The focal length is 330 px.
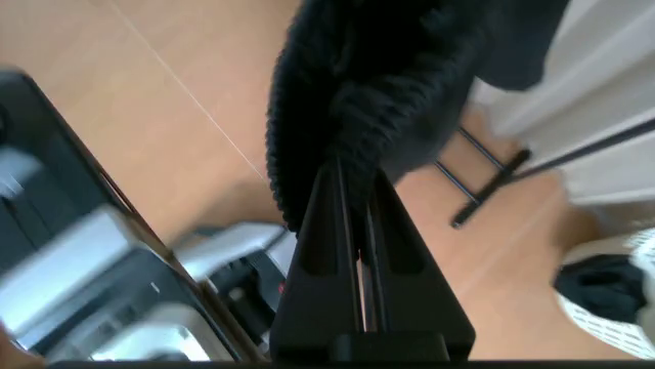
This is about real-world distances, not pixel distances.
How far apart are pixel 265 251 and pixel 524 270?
904mm

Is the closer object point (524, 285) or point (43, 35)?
point (524, 285)

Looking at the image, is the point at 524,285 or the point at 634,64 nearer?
the point at 634,64

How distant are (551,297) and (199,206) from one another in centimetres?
128.7

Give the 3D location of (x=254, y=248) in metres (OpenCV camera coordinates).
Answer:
(-0.199, 0.180, 0.950)

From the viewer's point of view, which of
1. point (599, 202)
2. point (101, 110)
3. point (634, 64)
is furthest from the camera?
point (101, 110)

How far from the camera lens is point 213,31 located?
1.356 metres

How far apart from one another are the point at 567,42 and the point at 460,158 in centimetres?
50.5

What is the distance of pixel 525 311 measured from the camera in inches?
44.89

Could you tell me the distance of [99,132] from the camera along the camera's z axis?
128.2cm

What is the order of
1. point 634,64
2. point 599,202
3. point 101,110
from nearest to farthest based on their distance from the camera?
point 634,64
point 599,202
point 101,110

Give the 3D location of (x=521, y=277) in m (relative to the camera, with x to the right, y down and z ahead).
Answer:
(0.690, 0.323, 1.162)

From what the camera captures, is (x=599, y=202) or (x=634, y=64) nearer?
(x=634, y=64)

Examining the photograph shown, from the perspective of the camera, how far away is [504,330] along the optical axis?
3.710 ft

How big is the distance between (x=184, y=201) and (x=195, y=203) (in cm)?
4.3

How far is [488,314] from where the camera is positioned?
3.744 feet

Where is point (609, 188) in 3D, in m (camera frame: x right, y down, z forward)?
(0.883, 0.010, 1.024)

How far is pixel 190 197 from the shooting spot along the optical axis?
123.5 centimetres

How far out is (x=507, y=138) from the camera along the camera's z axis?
1.253m

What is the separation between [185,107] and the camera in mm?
1298

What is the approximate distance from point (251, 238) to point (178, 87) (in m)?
0.739

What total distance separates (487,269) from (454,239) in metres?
0.150

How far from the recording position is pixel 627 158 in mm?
948
